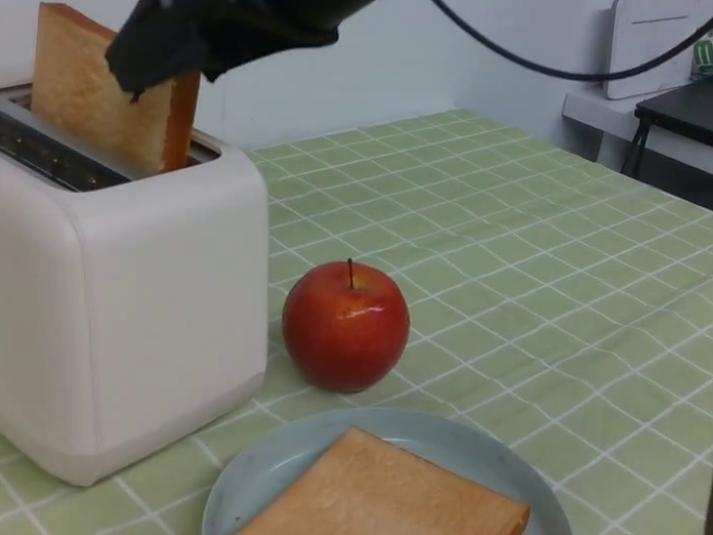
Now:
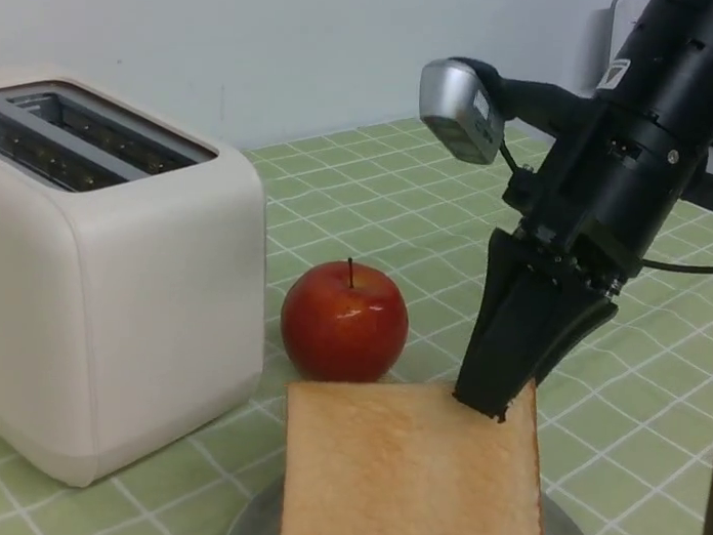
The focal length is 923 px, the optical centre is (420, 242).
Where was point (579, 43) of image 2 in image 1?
[581, 44]
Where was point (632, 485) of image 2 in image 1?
[635, 485]
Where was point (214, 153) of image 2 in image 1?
[217, 153]
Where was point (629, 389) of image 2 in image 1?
[631, 390]
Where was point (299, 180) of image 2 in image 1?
[301, 181]
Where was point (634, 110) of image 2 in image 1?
moved
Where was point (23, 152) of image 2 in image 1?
[26, 151]
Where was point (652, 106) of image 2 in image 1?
moved
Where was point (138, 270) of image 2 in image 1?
[142, 269]
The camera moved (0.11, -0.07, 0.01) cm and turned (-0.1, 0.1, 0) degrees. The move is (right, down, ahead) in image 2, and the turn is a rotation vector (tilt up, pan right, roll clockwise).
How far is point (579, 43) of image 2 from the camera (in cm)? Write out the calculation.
In image 1: (581, 44)
Lens distortion: small
Corrected for the turn = (581, 44) rotated by (0.1, -0.1, 0) degrees = (579, 42)
Shift in y = 42 - 43 = -1 px, too small to triangulate
Depth: about 130.9 cm
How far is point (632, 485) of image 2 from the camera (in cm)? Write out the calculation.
In image 1: (635, 485)
Lens distortion: small
Corrected for the turn = (635, 485) rotated by (0.1, -0.1, 0) degrees = (633, 483)
Shift in y = 483 - 485 = -2 px, too small to triangulate
Depth: about 55.8 cm
